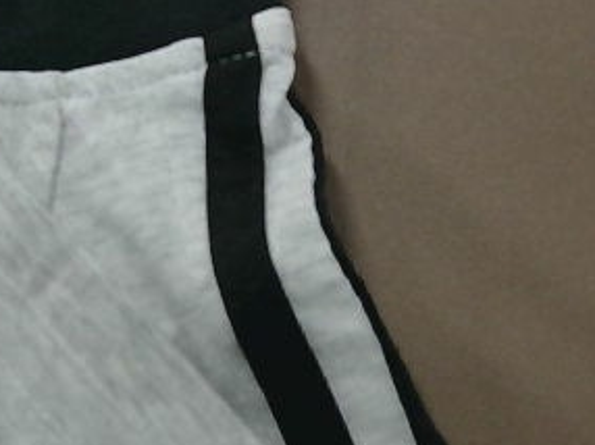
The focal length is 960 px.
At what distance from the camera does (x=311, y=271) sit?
0.18 m

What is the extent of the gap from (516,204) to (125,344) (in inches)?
3.01

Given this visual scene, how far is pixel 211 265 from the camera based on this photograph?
0.18 metres

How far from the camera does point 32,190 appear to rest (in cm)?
19.0

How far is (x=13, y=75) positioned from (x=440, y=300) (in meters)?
0.10

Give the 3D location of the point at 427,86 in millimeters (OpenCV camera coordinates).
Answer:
(25, -26, 183)

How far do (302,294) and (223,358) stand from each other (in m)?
0.02

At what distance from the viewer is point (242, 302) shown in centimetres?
17.8

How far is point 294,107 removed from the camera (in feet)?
0.60

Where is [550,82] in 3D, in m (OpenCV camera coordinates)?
(0.047, -0.026, 0.180)

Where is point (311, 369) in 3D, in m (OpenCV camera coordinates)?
(0.002, 0.026, 0.175)

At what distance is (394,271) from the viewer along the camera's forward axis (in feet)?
0.58

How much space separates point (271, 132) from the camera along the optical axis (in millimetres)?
183

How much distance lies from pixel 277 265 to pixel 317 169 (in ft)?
0.06

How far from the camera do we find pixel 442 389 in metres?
0.17

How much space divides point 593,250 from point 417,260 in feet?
0.10

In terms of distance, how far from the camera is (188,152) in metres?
0.19
